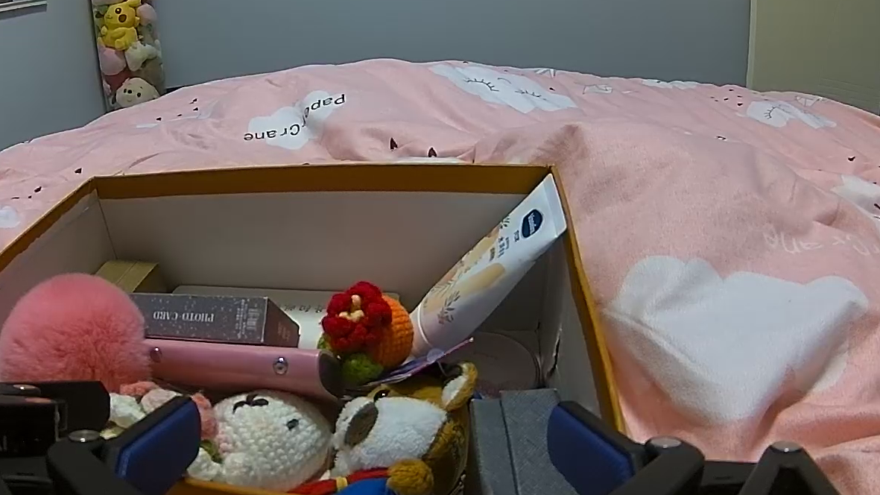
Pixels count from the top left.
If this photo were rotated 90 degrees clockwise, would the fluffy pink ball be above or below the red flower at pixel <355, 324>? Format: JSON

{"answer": "above"}

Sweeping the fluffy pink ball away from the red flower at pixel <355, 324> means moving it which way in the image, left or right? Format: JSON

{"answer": "left"}

